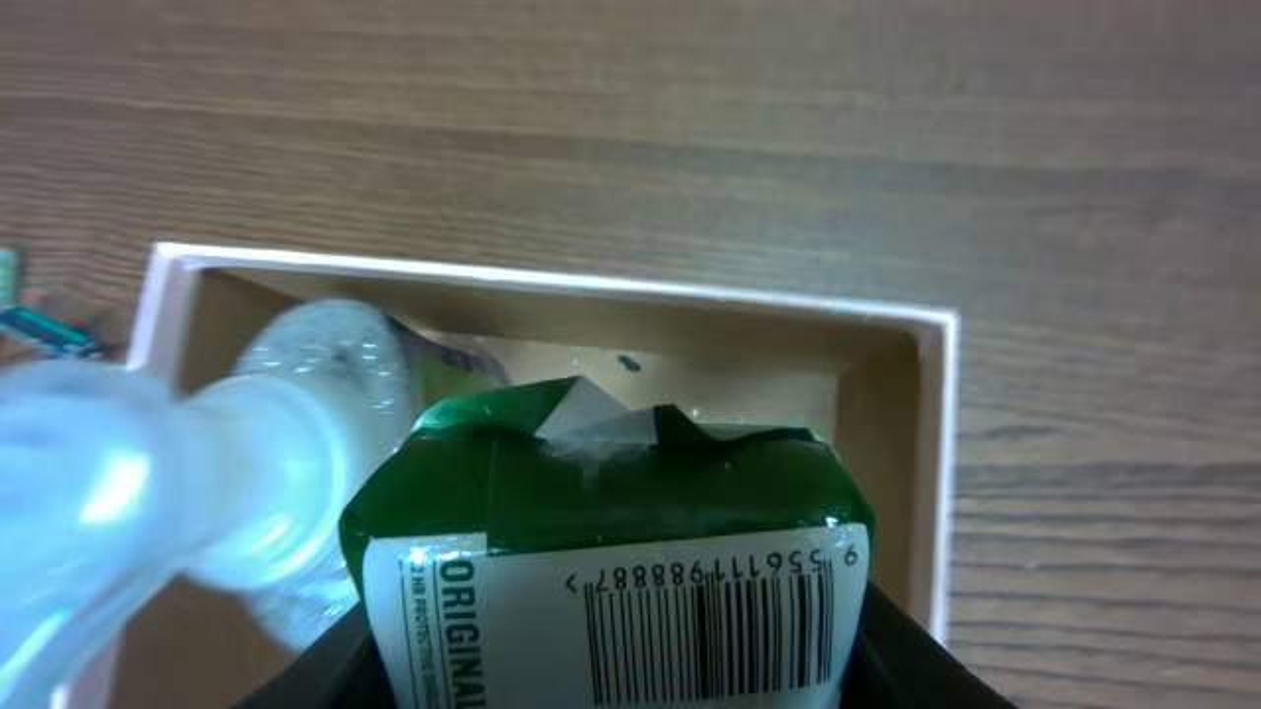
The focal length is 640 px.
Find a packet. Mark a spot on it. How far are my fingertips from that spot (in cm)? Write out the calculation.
Where the fingertips would meet: pixel (623, 586), depth ~ 9.5 cm
Packet: pixel (605, 552), depth ~ 6.6 cm
Ahead = object depth - fingertip depth = 6.6 - 9.5 = -2.9 cm
Right of the fingertips ~ -0.2 cm
Down from the fingertips ~ -1.4 cm
Total distance = sqrt(ahead**2 + right**2 + down**2) = sqrt((-2.9)**2 + (-0.2)**2 + (-1.4)**2) = 3.2 cm
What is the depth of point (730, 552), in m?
0.066
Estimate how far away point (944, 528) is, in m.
0.136
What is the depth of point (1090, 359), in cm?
22.8
